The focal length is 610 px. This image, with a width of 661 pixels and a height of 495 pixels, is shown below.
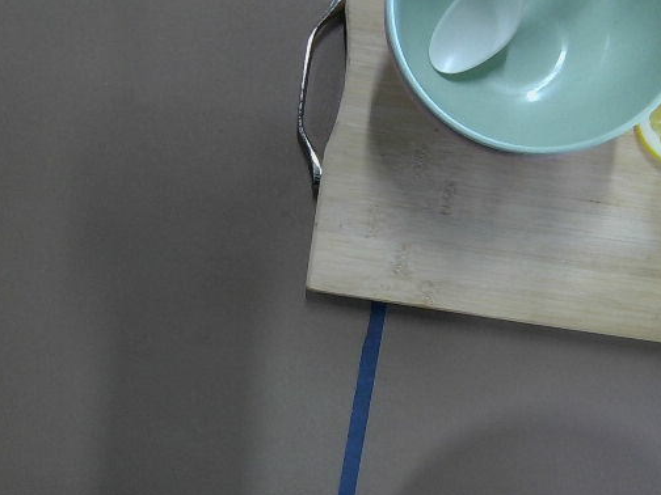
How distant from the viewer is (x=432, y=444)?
35.3 centimetres

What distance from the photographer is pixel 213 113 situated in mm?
350

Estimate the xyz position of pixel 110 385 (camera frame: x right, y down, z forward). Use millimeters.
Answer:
(-127, 80, 356)

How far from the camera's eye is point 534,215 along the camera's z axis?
13.28 inches

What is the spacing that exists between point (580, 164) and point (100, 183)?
273mm

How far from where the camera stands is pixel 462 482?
1.157 feet

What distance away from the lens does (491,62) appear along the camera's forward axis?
0.314 metres

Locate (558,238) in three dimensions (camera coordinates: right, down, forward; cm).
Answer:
(12.8, -0.5, 33.8)

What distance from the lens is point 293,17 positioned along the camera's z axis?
0.348 metres

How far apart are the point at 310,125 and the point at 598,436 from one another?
0.248 m

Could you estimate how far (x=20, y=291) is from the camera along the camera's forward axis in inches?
14.02

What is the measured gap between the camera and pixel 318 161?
34.4cm

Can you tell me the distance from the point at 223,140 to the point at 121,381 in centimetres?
15.2

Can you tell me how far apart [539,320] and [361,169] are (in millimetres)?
132

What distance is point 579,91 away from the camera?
30.1cm

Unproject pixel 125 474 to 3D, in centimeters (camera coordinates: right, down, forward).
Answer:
(-12.0, 13.3, 35.8)

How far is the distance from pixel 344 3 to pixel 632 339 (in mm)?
255

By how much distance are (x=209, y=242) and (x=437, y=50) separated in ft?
0.540
